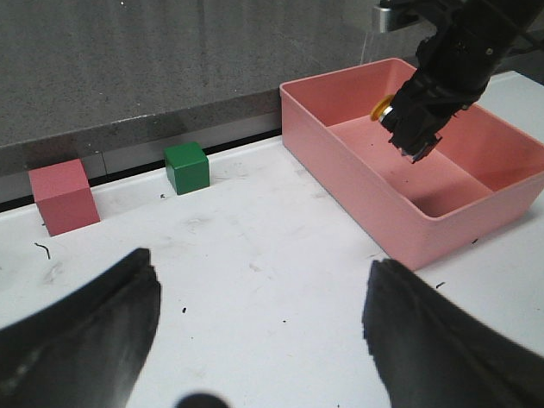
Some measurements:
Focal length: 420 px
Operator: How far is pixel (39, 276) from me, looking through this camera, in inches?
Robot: 18.7 inches
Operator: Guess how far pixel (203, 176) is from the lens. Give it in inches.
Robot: 22.8 inches
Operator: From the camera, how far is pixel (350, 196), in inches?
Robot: 21.6 inches
